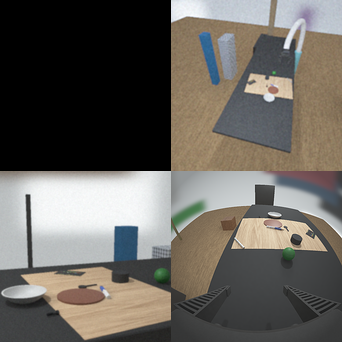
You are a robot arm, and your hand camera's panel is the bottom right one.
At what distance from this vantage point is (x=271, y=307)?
0.462ft

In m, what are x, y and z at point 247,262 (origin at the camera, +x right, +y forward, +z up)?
(-0.027, 0.221, -0.017)

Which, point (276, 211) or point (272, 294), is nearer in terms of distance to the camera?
point (272, 294)

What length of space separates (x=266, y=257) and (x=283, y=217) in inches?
15.34

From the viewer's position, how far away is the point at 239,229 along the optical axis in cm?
34.0

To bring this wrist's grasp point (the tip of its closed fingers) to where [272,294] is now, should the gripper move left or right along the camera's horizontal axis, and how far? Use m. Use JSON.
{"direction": "right", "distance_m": 0.038}

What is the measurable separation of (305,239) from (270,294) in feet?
0.95

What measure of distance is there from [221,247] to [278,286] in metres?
1.62

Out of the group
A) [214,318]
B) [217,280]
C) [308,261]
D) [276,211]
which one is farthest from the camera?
[276,211]

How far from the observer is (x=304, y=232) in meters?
0.34

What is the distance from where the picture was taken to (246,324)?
4.56 inches

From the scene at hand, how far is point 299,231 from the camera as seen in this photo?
1.117ft

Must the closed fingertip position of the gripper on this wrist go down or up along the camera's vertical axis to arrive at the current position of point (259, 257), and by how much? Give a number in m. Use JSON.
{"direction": "up", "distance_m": 0.046}

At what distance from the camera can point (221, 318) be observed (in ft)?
0.39

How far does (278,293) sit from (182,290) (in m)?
1.72

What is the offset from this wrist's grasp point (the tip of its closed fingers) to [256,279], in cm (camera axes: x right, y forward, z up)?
(0.0, 8.3, -0.8)

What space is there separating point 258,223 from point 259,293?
341 millimetres

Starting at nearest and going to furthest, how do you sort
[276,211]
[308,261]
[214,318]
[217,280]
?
[214,318]
[217,280]
[308,261]
[276,211]

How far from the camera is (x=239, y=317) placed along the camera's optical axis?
0.13 meters

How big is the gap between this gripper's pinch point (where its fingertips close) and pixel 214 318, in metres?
0.14

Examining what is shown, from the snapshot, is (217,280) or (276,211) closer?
(217,280)

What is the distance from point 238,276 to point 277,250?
0.15 meters

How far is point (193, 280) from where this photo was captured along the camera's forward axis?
102.4 cm

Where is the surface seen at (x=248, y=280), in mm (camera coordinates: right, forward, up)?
(-20, 186, -61)

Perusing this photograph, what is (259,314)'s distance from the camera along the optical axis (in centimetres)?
13.1

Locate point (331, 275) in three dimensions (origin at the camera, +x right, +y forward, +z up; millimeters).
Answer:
(274, 177, -70)
